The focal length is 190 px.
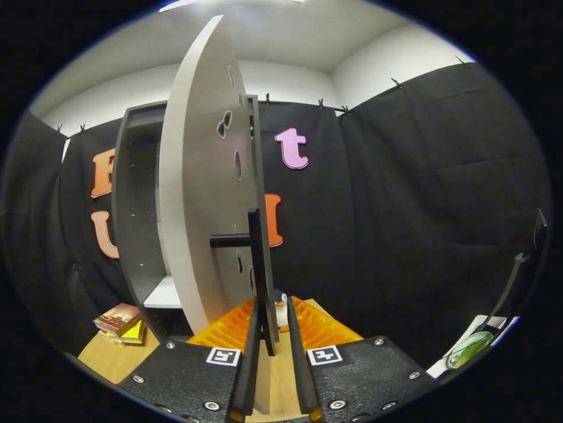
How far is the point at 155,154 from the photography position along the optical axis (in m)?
0.615

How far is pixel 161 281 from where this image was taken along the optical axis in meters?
0.548

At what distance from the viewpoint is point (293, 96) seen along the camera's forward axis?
140.1 cm

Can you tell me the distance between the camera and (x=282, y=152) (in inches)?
40.27

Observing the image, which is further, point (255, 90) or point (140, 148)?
point (255, 90)

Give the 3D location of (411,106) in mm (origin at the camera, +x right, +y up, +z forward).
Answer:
(714, 665, 710)

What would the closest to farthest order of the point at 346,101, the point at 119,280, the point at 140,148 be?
the point at 140,148
the point at 119,280
the point at 346,101

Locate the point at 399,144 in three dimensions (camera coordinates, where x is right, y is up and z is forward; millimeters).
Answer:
(642, 423, 842)

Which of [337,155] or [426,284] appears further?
[337,155]

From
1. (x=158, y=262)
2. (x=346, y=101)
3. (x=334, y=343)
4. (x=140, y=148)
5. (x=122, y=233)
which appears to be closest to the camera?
(x=334, y=343)

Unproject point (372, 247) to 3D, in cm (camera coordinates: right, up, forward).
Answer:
(53.8, -23.7, 102.4)

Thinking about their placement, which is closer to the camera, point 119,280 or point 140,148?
point 140,148

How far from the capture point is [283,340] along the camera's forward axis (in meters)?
0.592

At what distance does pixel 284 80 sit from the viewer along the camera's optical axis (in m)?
1.390

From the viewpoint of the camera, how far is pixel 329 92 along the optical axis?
1.540 meters

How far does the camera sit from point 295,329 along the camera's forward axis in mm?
90

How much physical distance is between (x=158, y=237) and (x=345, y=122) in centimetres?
134.5

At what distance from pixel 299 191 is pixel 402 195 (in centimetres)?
56.3

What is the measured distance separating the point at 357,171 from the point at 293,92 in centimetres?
103.8

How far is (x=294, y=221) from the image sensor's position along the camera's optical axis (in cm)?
101.5

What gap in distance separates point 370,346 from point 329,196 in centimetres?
106.7

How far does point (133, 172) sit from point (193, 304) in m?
0.542

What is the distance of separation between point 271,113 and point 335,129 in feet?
1.456
